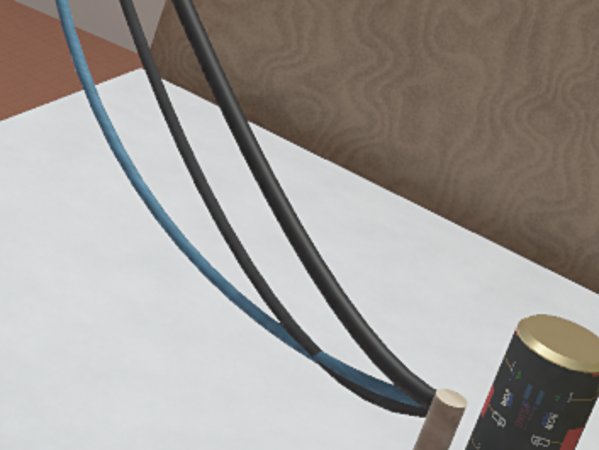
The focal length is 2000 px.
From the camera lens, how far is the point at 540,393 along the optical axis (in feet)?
4.112

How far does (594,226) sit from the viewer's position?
1705mm

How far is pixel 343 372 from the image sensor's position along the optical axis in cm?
89.4

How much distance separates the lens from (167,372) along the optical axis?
132.1cm

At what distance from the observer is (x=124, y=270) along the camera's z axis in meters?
1.434
